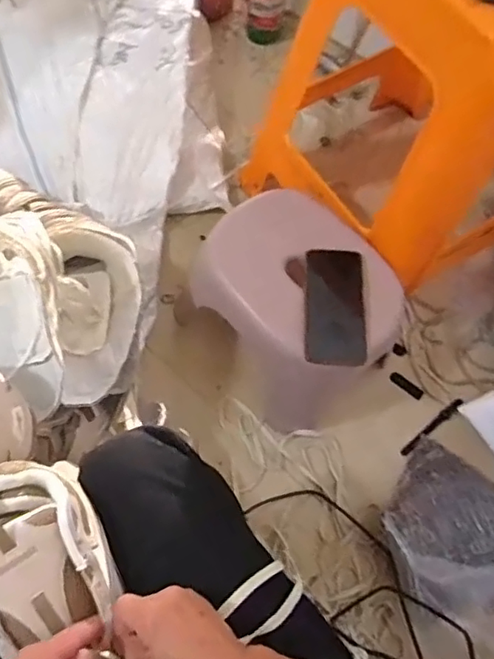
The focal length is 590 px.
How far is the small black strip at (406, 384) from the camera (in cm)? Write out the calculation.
Endpoints: (390, 374), (422, 397)
Physical size ≈ 6.3 cm
Apparent size = √((422 - 390)² + (397 - 374)²) = 39 px
Depth = focal length · physical size / apparent size = 590 · 6.3 / 39 = 95.3 cm
